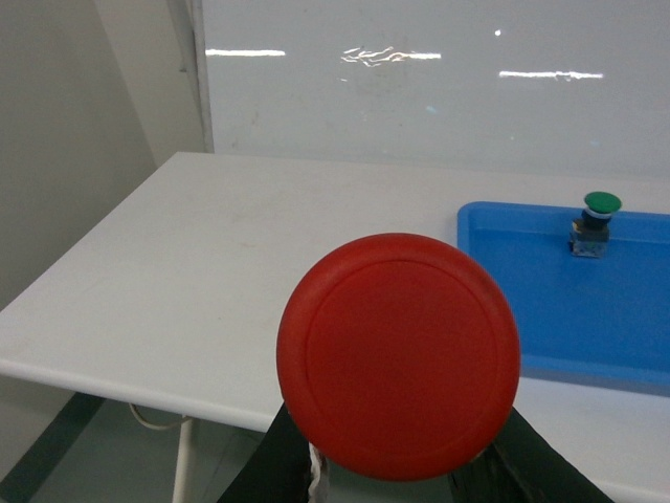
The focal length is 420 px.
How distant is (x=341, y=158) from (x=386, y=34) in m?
0.22

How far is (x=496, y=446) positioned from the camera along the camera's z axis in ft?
0.22

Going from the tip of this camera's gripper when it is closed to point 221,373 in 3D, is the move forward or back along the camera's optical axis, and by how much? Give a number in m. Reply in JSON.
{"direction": "forward", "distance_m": 0.329}

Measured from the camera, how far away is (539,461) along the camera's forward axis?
0.216 feet

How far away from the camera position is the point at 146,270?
56.0cm

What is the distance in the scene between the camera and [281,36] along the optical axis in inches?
27.91

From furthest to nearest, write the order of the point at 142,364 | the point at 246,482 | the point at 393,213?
the point at 393,213 > the point at 142,364 > the point at 246,482

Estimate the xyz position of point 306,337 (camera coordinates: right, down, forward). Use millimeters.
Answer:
(-6, 11, 65)

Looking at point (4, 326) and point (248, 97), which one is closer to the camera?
point (4, 326)

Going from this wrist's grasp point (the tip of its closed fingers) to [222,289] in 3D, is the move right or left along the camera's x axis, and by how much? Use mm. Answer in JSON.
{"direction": "left", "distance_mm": 160}

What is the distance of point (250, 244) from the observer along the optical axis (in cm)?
58.8

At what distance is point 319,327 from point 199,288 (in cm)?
49.6

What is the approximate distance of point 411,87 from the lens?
697mm

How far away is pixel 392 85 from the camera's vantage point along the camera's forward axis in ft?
2.31

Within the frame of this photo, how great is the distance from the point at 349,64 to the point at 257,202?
282 mm

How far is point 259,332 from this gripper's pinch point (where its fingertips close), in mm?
385

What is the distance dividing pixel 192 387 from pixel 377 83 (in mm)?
554

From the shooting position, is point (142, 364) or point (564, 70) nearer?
point (142, 364)

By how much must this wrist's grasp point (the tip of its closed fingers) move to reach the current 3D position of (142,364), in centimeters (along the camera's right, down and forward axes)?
(-22.2, 8.4, 34.6)

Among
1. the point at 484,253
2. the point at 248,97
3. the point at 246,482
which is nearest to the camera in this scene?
the point at 246,482

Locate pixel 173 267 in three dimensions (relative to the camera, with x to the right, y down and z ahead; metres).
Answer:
(-0.227, 0.005, 0.561)

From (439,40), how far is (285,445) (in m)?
0.72

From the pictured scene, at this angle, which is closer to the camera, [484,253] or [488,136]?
[484,253]

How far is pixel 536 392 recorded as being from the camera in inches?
15.34

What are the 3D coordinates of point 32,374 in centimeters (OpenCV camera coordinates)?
(-33.2, 11.8, 44.8)

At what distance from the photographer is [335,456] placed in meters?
0.06

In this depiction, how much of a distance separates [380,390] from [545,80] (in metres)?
0.73
